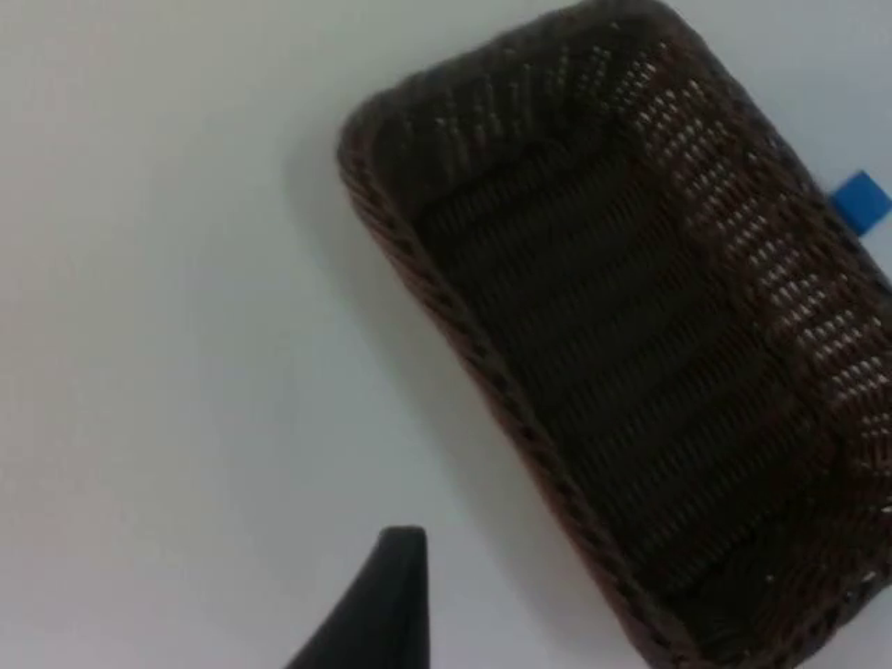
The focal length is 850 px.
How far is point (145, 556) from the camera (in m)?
0.37
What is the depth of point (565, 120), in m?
0.47
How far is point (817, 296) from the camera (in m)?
0.42
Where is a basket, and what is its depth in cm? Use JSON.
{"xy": [463, 350], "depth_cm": 36.1}
